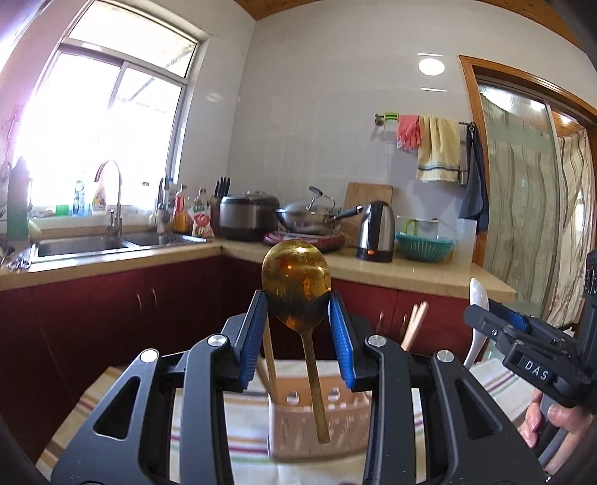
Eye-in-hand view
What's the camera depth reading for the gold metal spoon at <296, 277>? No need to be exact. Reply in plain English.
Close to 5in.

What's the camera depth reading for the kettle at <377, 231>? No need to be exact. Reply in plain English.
Close to 32in.

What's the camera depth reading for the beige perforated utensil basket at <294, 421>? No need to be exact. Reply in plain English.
Close to 8in.

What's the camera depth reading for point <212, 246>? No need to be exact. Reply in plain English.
Close to 35in.

